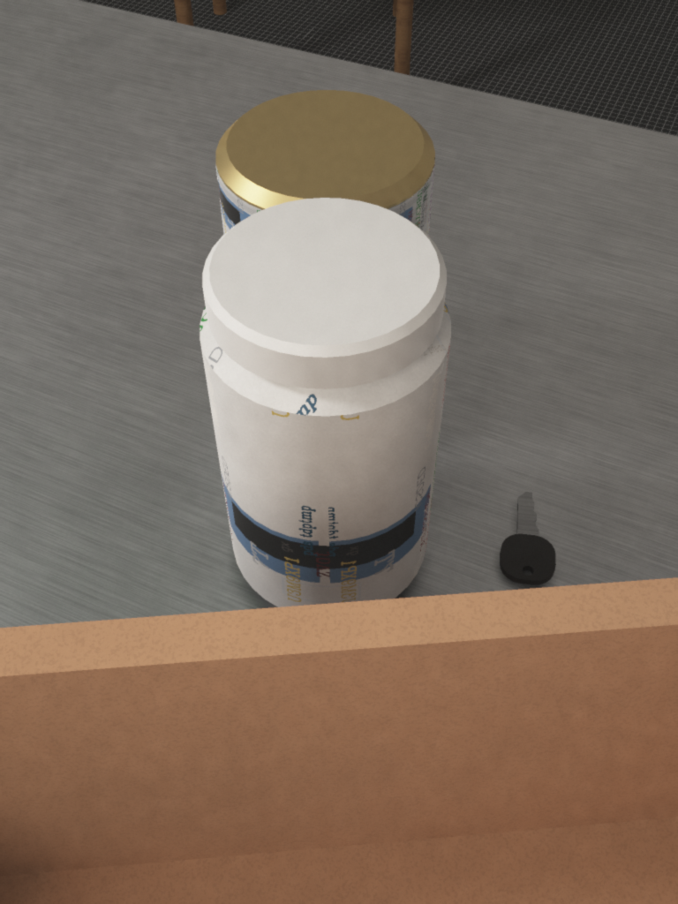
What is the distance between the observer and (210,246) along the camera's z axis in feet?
1.495

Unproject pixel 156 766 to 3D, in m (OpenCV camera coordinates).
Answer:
(-0.042, 0.073, 0.218)

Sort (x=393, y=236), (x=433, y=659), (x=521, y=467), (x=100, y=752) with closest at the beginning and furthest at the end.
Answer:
(x=433, y=659) → (x=100, y=752) → (x=393, y=236) → (x=521, y=467)

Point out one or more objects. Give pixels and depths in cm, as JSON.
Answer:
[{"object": "jar", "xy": [327, 395], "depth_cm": 23.9}]

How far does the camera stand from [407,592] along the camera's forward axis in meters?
0.331

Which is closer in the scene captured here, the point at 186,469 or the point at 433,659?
the point at 433,659

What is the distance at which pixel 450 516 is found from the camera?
0.352 metres

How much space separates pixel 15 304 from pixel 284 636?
0.978 feet

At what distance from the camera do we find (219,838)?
0.259 meters

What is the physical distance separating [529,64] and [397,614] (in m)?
1.890

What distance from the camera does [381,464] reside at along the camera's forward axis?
0.261 m

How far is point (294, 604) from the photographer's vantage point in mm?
314

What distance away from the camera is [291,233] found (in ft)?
0.839

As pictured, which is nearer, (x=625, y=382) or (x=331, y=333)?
(x=331, y=333)

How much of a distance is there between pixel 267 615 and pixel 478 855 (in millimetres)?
129

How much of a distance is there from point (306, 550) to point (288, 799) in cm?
7.5

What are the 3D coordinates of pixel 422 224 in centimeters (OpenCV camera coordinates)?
(2.8, -7.7, 32.1)

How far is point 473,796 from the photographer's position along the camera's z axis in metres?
0.251
